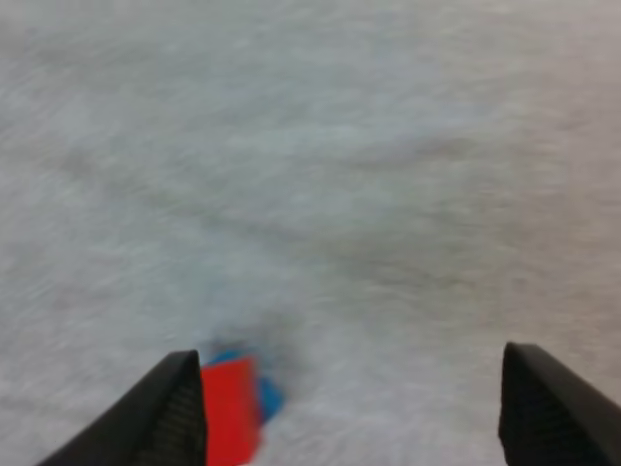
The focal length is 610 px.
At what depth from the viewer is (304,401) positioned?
30.9cm

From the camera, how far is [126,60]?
1.073ft

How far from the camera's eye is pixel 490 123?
316mm

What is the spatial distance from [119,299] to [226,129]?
0.104 m

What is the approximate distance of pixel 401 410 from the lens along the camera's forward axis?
1.005ft

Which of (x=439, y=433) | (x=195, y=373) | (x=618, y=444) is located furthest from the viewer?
(x=439, y=433)

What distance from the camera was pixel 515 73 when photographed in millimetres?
317

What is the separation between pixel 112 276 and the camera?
31.9 cm

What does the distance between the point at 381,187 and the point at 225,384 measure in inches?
4.98

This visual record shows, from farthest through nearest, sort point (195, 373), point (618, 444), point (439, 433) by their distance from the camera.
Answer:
1. point (439, 433)
2. point (195, 373)
3. point (618, 444)

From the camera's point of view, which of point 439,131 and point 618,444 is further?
point 439,131

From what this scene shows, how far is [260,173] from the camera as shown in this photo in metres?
0.319

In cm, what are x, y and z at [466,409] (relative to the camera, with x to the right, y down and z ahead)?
(7.8, 8.9, 30.5)

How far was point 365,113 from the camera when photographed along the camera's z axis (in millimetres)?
319

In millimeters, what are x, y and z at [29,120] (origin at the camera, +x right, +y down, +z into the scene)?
(-148, -59, 326)

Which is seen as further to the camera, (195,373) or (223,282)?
(223,282)

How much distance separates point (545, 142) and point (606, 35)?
64 mm

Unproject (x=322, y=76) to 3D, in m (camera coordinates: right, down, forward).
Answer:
(0.006, -0.082, 0.322)

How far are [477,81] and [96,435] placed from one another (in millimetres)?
283

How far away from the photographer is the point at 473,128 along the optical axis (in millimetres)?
316

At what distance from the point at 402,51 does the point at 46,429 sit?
0.267 metres

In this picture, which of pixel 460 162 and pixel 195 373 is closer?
pixel 195 373

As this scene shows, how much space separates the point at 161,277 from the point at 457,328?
0.506 ft
